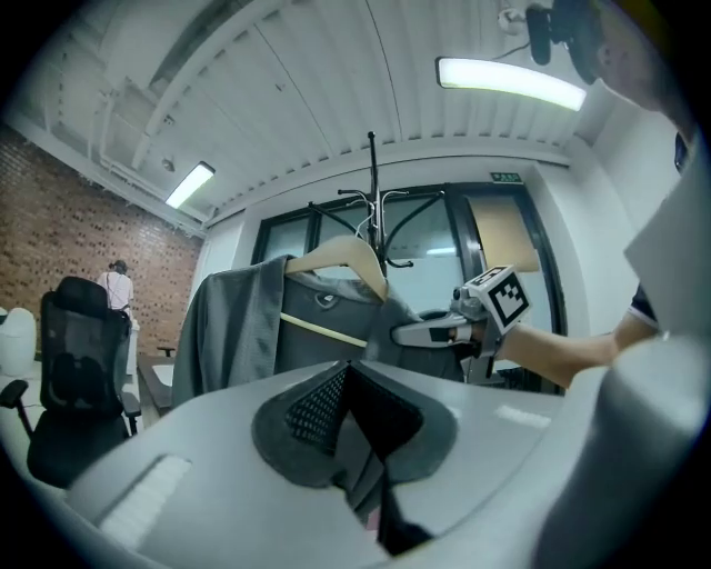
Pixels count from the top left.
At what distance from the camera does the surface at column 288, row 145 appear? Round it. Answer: Estimated at 1.4 meters.
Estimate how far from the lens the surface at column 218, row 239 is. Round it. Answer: The surface at column 218, row 239 sits about 2.3 meters away.
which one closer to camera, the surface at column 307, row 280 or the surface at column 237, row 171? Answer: The surface at column 307, row 280.
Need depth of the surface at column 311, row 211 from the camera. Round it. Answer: Close to 2.1 meters.
